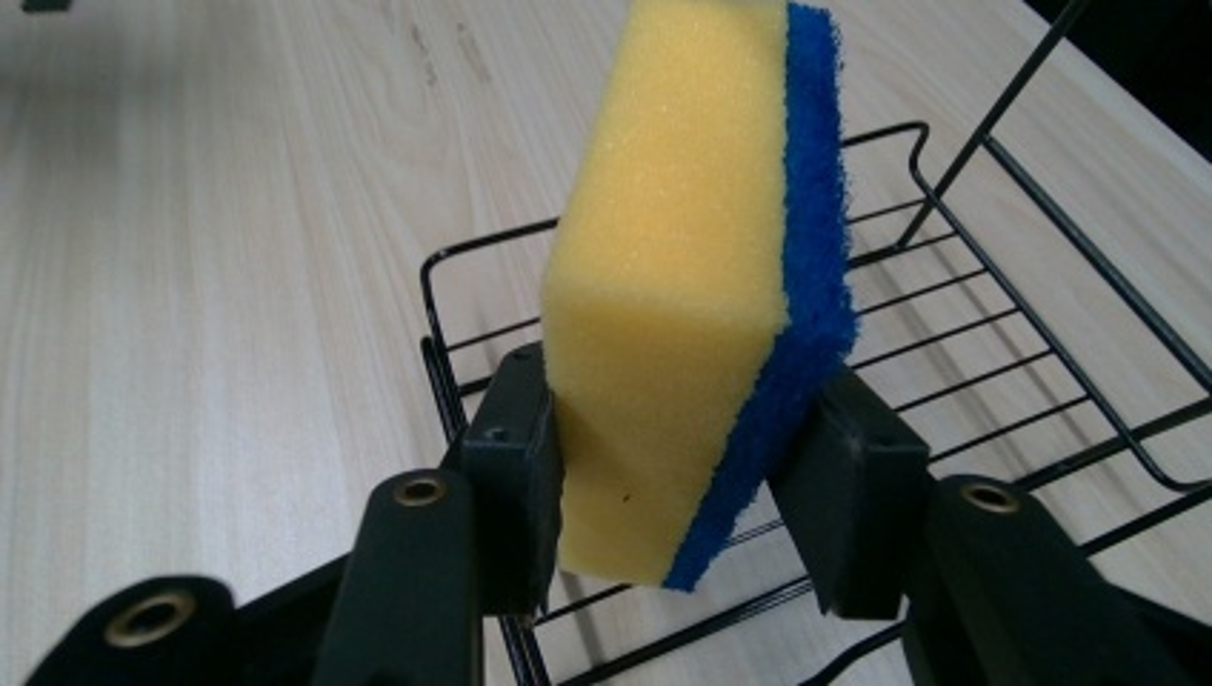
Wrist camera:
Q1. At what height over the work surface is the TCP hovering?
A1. ~11.4 cm

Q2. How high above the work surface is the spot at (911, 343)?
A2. ~0.0 cm

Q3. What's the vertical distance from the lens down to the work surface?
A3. ~21.4 cm

